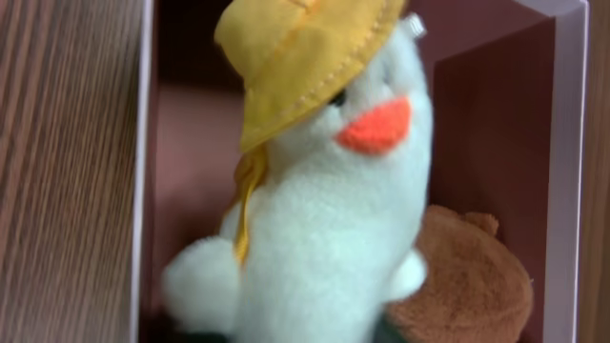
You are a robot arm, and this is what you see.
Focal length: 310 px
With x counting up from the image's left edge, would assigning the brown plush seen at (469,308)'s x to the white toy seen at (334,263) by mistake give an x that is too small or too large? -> too large
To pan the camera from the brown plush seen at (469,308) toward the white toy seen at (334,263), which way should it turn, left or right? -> left
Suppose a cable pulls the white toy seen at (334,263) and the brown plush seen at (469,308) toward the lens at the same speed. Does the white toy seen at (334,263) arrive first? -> yes
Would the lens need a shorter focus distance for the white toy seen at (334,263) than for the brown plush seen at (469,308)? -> yes
